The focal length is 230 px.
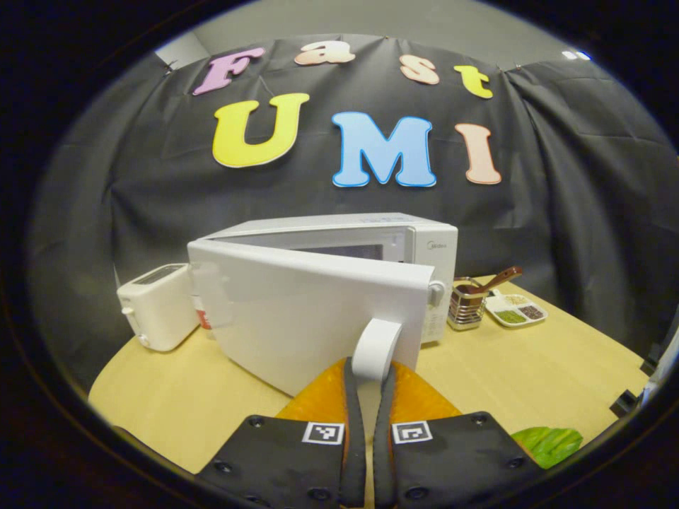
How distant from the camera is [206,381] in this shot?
1.003 ft

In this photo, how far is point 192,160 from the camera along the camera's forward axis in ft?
1.93

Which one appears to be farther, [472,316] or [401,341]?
[472,316]

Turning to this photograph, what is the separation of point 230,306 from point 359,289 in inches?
6.95

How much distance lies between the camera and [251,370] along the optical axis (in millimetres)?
297

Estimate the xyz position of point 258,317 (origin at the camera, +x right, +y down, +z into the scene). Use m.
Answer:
(-0.082, 0.070, 0.207)

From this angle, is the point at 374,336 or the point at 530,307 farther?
the point at 530,307

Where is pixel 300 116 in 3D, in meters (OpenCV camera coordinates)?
(-0.144, -0.524, 0.625)

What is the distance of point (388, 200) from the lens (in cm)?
71.1

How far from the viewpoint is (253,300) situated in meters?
0.20

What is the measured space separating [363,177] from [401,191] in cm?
13.7

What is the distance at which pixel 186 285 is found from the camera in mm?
477

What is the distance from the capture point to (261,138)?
2.031 feet

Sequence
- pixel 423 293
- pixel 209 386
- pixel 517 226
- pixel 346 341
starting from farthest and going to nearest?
pixel 517 226 > pixel 209 386 > pixel 346 341 > pixel 423 293

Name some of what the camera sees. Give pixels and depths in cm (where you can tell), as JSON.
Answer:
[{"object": "wire utensil holder", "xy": [465, 310]}, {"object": "white toaster", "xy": [154, 306]}, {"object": "white microwave", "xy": [406, 243], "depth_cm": 34.0}, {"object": "wooden table", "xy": [547, 382]}]

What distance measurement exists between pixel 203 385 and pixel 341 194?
2.228 ft

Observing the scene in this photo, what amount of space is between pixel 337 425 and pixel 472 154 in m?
0.97

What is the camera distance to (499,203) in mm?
726
